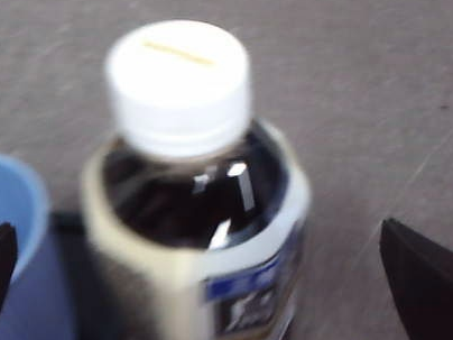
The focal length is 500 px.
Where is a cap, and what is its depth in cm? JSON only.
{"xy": [178, 73], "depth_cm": 10.8}
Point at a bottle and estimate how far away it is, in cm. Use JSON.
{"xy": [197, 193], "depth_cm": 11.7}
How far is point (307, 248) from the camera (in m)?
0.31
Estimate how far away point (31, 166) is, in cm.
36.6
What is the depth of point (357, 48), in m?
0.45
